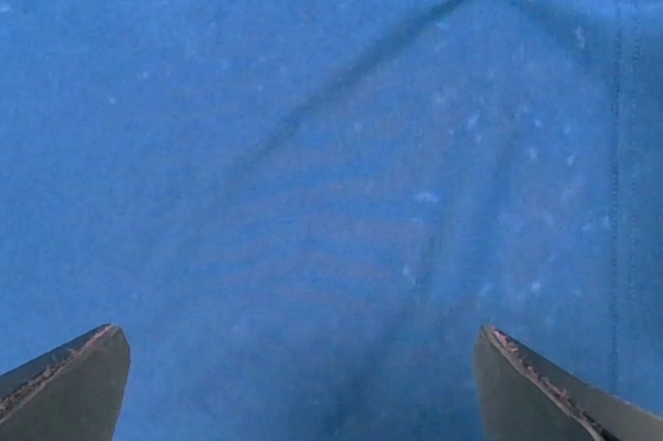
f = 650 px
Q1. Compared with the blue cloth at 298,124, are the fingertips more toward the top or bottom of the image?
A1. Bottom.

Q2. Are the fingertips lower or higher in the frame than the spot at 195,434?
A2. Higher.

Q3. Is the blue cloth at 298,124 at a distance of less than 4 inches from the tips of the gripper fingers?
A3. No.

